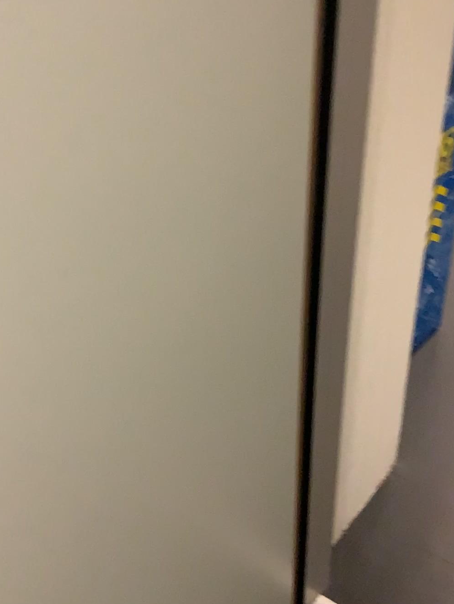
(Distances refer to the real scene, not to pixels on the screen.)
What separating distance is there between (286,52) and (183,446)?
0.51 metres

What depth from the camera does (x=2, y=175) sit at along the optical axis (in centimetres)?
60

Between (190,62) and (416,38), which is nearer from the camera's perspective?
(190,62)

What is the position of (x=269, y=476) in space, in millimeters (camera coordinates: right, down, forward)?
(66, 275, 1157)

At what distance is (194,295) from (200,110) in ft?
0.71

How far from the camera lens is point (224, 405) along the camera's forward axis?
98cm

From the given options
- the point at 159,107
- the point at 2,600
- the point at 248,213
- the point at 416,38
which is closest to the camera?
the point at 159,107

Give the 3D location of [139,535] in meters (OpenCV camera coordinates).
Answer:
(-0.11, 0.30, 0.93)

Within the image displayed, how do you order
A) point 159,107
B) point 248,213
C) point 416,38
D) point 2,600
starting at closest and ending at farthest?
point 159,107
point 2,600
point 248,213
point 416,38

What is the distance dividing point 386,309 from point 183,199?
82 centimetres

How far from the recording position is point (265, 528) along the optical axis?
1.21 meters

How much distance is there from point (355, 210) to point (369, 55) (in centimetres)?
24

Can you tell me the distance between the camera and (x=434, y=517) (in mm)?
1829

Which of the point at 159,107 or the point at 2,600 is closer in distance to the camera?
the point at 159,107

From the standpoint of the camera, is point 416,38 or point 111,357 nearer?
point 111,357

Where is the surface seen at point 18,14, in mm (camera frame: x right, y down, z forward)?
(-164, -227, 561)

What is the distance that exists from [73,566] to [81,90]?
1.78ft

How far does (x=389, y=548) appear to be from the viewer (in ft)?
5.75

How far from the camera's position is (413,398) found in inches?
87.3

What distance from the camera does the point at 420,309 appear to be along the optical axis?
2179mm

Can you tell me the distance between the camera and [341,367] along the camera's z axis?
1.29 meters

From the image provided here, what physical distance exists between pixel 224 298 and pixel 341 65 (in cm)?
36

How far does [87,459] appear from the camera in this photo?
803 millimetres
